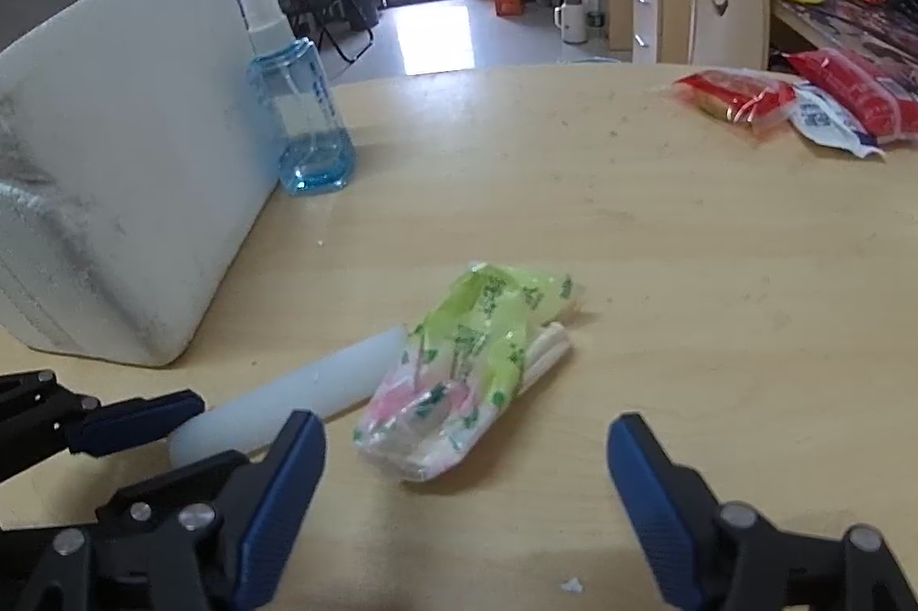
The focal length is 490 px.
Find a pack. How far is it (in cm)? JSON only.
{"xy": [465, 378], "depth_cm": 13.9}
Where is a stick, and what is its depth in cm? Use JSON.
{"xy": [307, 390], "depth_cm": 16.9}
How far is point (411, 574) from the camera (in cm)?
12.9
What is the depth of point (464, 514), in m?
0.14
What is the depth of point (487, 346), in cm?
14.6
